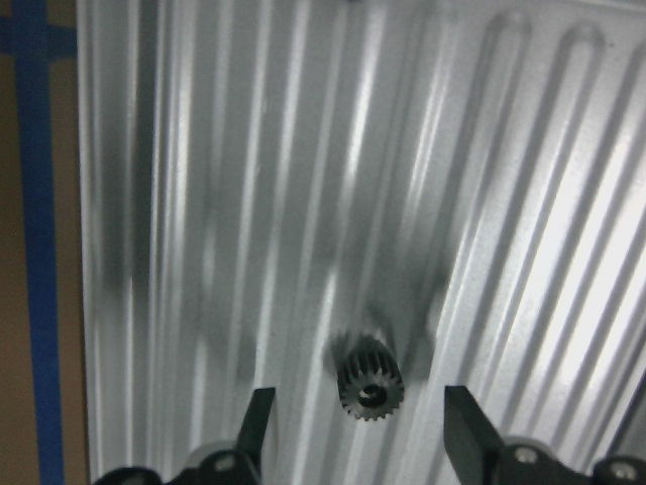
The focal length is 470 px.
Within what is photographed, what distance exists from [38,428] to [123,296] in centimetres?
7.1

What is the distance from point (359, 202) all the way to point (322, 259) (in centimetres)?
2.2

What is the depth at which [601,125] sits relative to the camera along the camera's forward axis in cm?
13.4

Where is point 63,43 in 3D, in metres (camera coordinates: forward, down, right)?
(0.131, -0.056, -0.074)

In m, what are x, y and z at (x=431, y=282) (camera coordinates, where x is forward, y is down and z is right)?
(0.152, 0.013, 0.034)

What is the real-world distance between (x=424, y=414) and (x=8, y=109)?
16.7 cm

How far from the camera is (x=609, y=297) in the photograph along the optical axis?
0.152m

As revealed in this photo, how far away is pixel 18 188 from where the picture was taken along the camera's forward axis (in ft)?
0.478

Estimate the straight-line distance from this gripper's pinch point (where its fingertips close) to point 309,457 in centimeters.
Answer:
3.4

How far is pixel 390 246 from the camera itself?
0.148 metres

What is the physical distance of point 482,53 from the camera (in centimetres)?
12.8

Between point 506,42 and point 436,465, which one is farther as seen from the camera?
point 436,465

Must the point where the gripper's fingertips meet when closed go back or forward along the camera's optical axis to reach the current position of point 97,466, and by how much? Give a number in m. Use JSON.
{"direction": "forward", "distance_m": 0.022}

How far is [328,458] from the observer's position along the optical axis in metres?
0.178

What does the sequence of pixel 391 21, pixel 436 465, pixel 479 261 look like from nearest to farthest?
pixel 391 21 → pixel 479 261 → pixel 436 465

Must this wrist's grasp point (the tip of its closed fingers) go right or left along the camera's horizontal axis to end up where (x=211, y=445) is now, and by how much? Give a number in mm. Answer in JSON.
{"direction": "left", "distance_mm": 54}

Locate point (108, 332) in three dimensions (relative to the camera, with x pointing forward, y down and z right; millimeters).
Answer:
(160, 31, -74)

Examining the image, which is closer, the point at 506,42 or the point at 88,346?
the point at 506,42

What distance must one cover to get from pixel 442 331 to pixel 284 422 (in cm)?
6.7

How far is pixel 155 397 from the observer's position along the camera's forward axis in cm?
17.0

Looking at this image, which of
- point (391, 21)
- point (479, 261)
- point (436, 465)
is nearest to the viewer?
point (391, 21)

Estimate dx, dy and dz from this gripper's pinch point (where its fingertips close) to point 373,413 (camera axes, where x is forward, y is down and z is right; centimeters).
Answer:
(-0.6, -0.2, 0.4)

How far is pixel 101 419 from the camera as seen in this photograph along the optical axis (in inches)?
6.80

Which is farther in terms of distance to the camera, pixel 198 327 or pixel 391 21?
pixel 198 327

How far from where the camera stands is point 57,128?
0.456 feet
